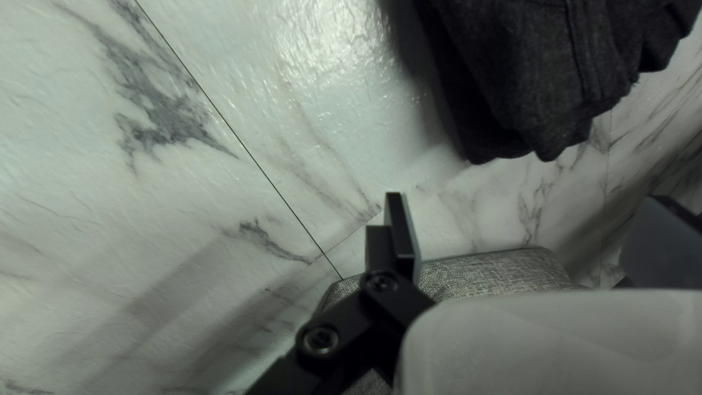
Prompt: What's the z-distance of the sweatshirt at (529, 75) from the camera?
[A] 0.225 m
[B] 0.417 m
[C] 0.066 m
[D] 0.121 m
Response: A

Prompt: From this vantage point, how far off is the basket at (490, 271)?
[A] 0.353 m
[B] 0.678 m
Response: A

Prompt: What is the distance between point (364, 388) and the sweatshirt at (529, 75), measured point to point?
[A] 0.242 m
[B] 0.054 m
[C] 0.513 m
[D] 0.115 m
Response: A

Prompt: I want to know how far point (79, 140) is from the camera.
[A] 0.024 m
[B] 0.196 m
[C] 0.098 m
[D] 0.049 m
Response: B

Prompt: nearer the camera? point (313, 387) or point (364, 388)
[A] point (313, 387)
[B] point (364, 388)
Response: A

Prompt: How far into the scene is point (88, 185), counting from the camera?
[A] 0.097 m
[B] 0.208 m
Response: B

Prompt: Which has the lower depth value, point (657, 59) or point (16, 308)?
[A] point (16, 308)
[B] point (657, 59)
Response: A

